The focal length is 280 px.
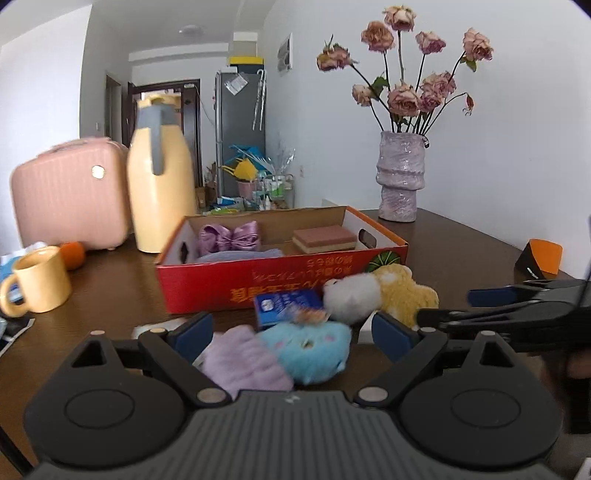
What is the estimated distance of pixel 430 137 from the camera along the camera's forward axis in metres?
0.77

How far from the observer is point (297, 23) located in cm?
160.3

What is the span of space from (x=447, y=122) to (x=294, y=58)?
162.1 centimetres

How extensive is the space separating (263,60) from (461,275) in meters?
3.18

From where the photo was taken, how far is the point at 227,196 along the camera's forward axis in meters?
3.07

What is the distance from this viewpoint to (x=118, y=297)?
34.4 centimetres

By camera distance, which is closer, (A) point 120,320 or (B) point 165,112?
(A) point 120,320

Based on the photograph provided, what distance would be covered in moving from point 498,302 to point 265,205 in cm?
206.3

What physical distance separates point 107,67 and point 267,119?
2215mm

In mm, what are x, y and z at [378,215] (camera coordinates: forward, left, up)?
(740, -235, 91)

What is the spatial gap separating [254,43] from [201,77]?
50.43 inches

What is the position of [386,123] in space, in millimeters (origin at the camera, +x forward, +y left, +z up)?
(1012, -383, 512)

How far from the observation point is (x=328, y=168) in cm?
156.2

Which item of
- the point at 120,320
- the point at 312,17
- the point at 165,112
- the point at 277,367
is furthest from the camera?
the point at 312,17

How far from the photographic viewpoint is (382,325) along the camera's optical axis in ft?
0.41

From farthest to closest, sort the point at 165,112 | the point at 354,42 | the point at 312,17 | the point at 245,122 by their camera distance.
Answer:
the point at 245,122, the point at 312,17, the point at 354,42, the point at 165,112

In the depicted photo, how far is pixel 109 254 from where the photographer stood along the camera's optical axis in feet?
1.60

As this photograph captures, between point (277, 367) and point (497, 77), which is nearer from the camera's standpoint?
point (277, 367)

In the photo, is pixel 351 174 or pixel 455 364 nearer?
pixel 455 364

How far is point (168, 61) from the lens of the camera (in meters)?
3.39

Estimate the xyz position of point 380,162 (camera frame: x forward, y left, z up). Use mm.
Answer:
(677, -228, 225)

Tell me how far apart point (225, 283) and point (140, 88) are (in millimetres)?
4740

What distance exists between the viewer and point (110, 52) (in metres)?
2.21
